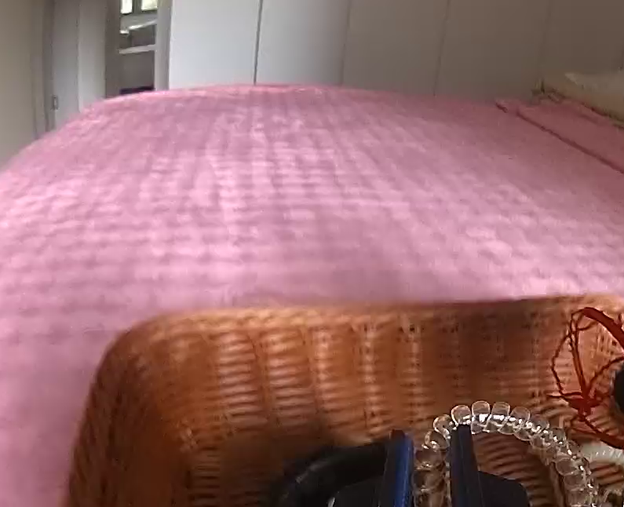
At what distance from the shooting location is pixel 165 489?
0.174 m

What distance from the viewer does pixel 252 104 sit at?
970mm

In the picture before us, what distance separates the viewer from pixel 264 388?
22.1 centimetres

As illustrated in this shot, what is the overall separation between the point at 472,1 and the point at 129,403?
2.075 m

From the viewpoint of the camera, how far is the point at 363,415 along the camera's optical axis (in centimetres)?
22.5

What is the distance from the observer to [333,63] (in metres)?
1.874

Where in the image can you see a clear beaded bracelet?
[536,434]

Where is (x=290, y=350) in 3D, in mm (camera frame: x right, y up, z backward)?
(-10, -44, -219)

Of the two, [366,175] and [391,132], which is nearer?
[366,175]

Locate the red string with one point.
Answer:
(591,355)

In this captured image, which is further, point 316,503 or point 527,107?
point 527,107

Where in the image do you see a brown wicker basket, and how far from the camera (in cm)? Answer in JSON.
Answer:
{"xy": [277, 371], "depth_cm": 22.0}

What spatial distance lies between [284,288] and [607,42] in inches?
90.41

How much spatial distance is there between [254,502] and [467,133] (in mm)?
810

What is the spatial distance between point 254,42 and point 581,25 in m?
1.446

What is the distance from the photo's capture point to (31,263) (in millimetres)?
381

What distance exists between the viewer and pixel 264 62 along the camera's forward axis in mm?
1843

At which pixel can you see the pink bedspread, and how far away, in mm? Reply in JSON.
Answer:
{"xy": [277, 214], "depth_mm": 463}

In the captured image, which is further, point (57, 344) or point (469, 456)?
point (57, 344)

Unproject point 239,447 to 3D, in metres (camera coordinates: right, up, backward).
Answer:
(-0.037, -0.088, -0.213)

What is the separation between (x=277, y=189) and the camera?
20.69 inches
